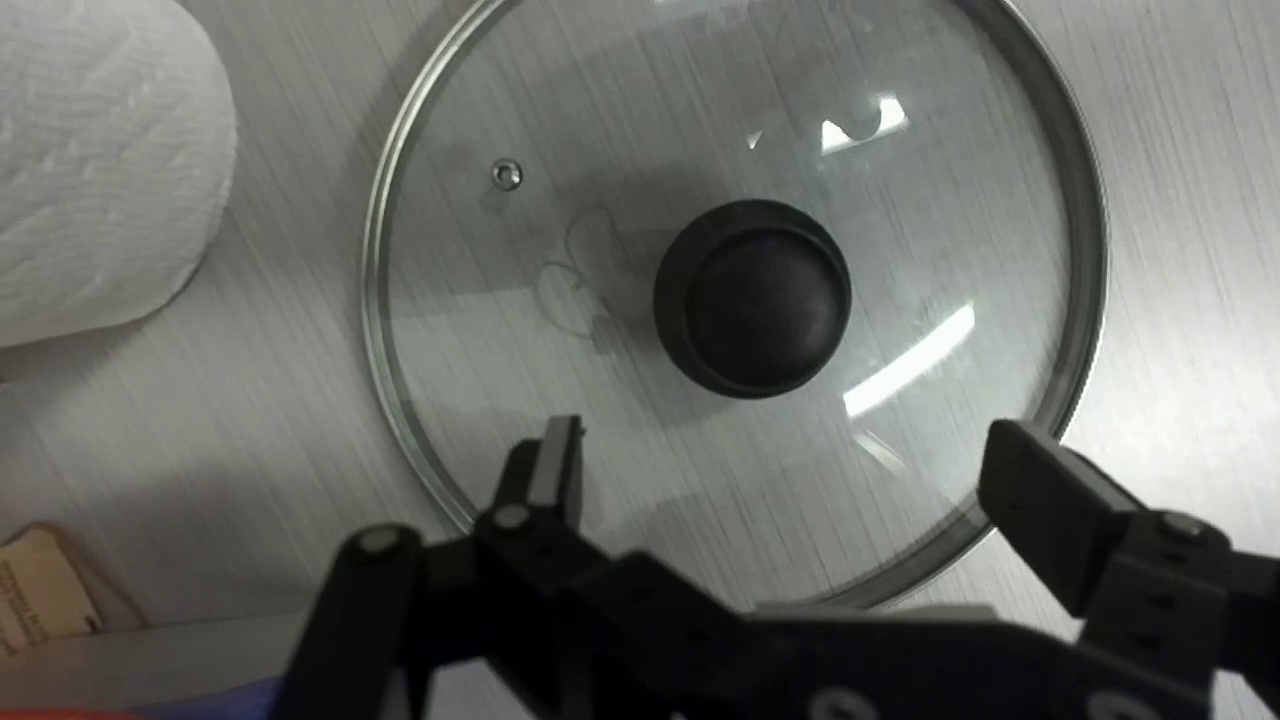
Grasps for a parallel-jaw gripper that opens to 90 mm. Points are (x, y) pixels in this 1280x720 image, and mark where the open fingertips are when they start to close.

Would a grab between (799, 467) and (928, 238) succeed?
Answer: No

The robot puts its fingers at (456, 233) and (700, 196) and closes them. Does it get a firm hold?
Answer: No

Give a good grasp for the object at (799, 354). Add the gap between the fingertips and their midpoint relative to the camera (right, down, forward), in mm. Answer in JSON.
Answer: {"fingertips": [[684, 413], [803, 175]], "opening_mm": 81, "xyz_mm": [31, -20, 224]}

